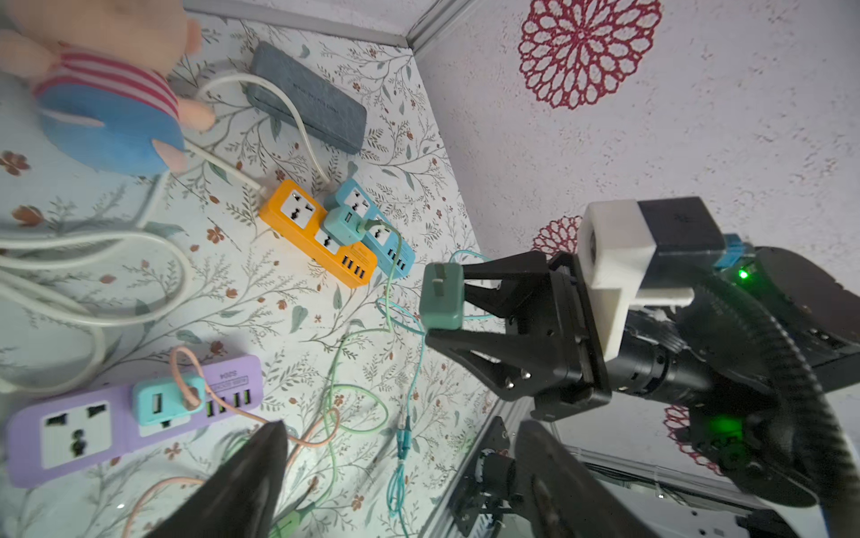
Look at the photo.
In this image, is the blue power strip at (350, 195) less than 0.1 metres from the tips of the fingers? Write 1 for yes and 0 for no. 0
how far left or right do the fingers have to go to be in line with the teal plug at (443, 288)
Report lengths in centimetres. 2 to the right
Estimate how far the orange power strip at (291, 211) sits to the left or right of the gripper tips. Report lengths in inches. 5 to the left
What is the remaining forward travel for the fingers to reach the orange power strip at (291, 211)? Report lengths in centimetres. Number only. 27
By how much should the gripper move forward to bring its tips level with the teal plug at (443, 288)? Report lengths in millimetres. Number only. 108
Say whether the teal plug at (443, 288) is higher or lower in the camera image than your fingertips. higher
